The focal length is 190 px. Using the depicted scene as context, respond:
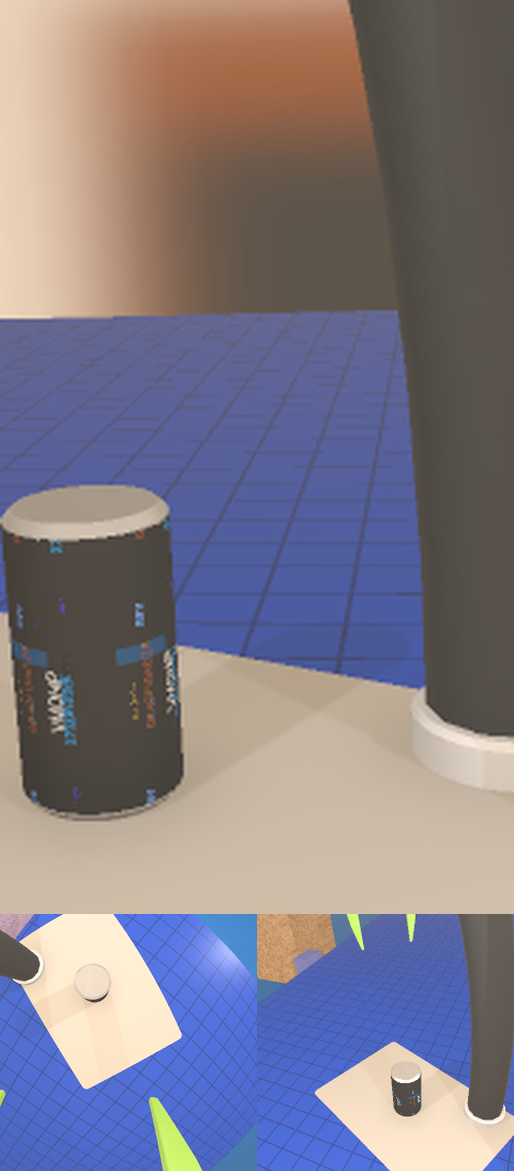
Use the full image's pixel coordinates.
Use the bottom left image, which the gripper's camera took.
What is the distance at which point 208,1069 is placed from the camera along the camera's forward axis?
0.52m

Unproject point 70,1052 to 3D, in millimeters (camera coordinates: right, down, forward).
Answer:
(-142, 25, 459)

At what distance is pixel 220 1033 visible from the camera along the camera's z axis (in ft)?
1.66

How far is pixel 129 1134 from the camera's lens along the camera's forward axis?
1.707ft

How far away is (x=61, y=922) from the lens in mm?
402

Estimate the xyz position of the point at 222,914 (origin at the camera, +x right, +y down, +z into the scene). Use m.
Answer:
(0.749, -0.969, 1.153)

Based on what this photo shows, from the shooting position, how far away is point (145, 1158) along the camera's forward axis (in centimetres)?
54.5

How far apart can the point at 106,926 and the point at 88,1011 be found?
0.22 m

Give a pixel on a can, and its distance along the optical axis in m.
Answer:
(92,982), 0.324 m

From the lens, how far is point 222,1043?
20.17 inches

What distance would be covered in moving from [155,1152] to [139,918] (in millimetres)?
673

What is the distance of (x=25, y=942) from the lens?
1.302 feet

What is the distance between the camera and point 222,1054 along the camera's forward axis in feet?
1.70

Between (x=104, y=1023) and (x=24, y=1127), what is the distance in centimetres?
38.3

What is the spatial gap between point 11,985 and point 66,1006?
159 millimetres
